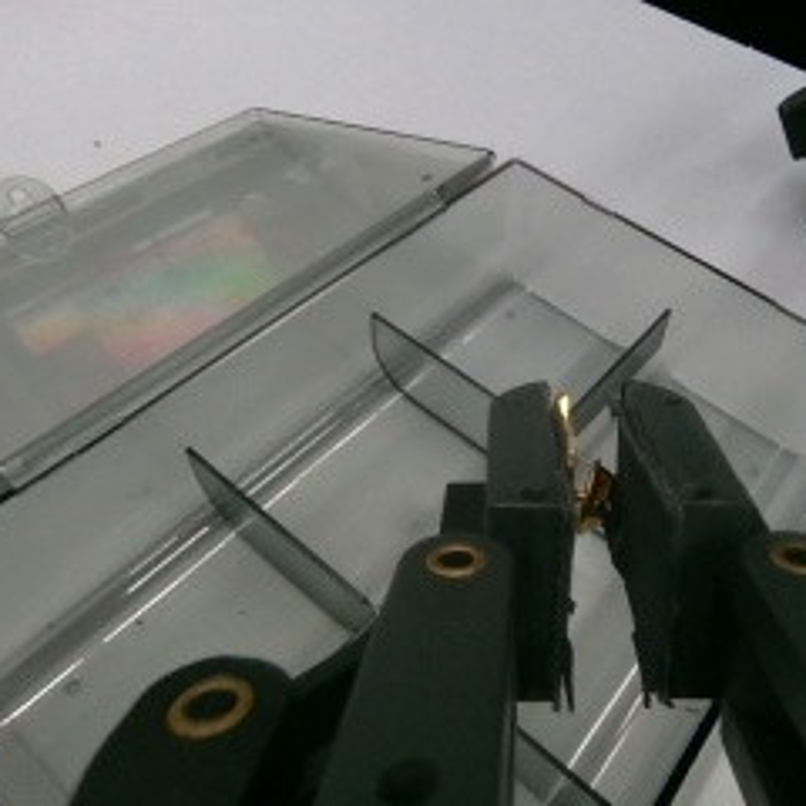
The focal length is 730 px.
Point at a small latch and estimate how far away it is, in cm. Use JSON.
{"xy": [21, 203], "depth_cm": 24.2}
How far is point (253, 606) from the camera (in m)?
0.169
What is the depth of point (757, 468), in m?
0.210
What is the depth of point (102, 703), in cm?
15.3
